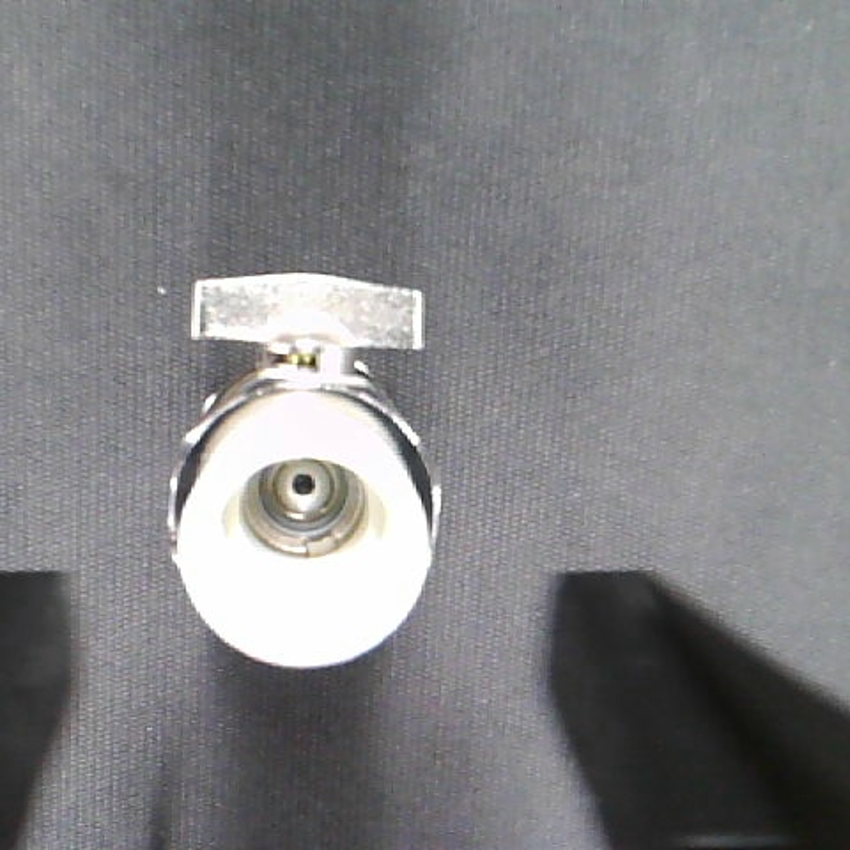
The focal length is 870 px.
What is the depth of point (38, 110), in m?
0.216
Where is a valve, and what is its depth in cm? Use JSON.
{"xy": [303, 540], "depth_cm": 17.6}
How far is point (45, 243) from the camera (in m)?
0.217
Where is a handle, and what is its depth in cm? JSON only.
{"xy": [305, 316], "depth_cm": 17.4}
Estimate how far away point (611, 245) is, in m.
0.215
